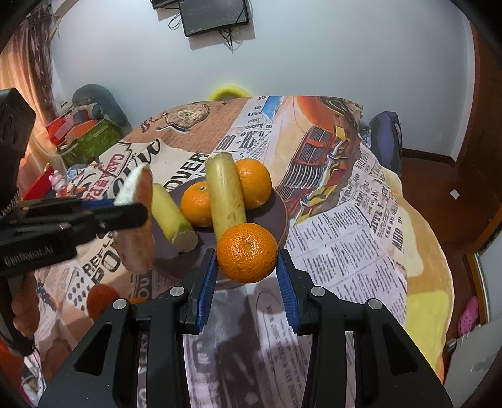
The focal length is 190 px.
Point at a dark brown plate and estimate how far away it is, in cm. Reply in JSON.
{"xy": [270, 216], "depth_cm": 24.9}
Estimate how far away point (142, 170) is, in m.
0.13
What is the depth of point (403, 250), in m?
0.18
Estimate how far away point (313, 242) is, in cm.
21.3
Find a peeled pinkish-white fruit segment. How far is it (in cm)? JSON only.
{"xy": [135, 244], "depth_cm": 12.9}
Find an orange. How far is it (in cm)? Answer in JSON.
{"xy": [246, 249], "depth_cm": 10.4}
